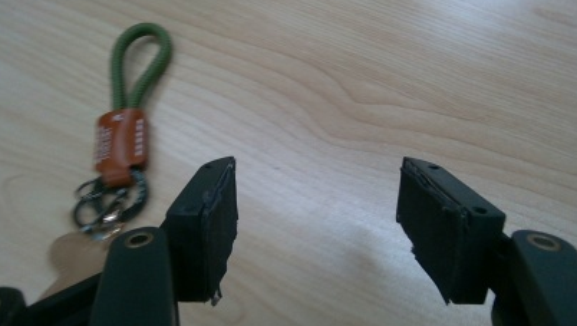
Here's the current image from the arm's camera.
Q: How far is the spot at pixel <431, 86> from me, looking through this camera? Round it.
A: 7in
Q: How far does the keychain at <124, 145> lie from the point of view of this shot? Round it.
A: 6in
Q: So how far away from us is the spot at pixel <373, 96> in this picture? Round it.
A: 7in
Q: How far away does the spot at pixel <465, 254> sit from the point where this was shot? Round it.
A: 3in
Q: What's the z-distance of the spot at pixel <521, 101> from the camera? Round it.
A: 6in
